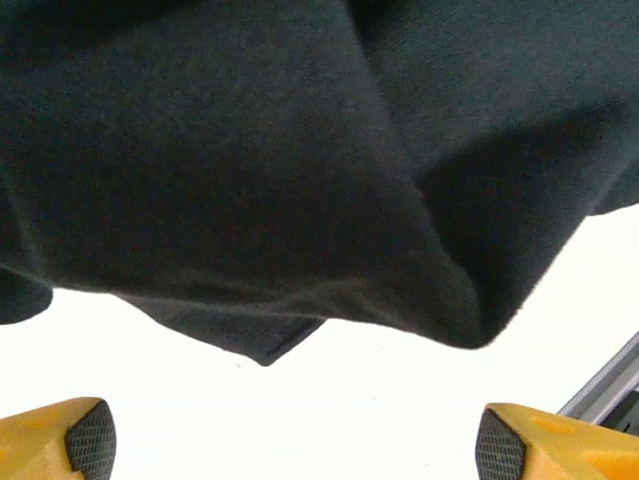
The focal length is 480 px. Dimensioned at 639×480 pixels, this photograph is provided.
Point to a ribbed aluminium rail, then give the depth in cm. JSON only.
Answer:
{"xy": [629, 379], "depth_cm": 44.1}

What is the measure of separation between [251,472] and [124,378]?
0.067m

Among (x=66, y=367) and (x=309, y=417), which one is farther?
(x=309, y=417)

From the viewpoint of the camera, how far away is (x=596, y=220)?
34.4 cm

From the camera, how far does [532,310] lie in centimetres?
30.1

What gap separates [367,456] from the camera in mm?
218

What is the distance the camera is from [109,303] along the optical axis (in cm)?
13.5

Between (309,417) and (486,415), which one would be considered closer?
(486,415)

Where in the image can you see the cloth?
(275, 136)

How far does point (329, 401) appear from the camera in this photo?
0.198m

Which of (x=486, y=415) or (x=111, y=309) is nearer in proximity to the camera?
(x=486, y=415)

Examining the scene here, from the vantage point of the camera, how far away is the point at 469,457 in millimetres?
278

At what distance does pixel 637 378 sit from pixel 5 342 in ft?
1.684

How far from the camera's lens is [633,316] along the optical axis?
0.422 m

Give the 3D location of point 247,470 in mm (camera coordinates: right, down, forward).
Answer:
(-27, 86, 176)

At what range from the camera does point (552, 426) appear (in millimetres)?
81

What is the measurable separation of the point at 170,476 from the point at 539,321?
0.245 m

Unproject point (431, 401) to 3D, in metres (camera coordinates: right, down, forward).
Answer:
(0.057, 0.082, 0.246)

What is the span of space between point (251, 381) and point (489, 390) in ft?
0.554
